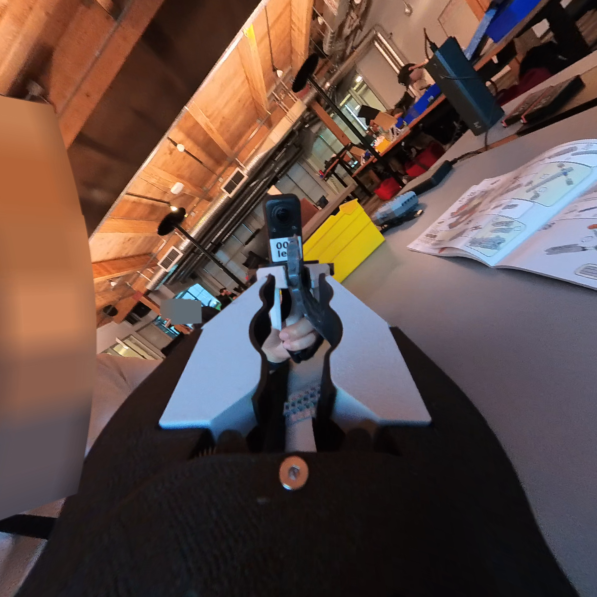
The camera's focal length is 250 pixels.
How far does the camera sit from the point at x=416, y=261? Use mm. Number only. 346
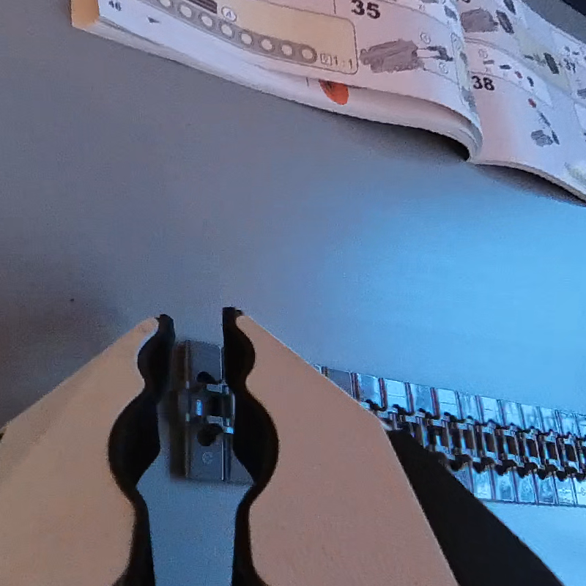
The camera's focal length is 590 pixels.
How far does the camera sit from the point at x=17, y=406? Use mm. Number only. 128
